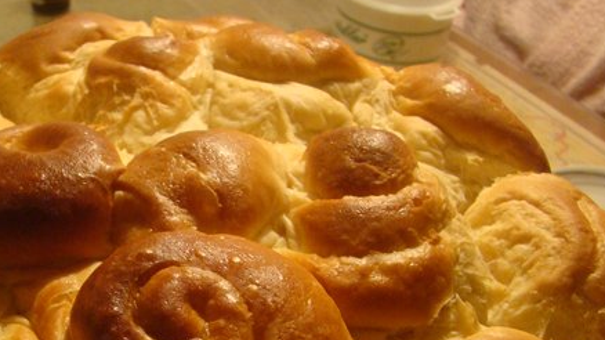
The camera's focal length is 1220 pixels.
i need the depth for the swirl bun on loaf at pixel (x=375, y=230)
42.9cm
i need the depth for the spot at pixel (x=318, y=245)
43.6cm
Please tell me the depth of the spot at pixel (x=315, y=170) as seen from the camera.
45.4cm
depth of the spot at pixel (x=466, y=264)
44.6cm
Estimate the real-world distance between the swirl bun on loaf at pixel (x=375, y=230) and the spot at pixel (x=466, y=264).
4.1cm
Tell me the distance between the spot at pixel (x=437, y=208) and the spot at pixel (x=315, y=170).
4.7cm
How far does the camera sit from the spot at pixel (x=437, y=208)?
44.4cm
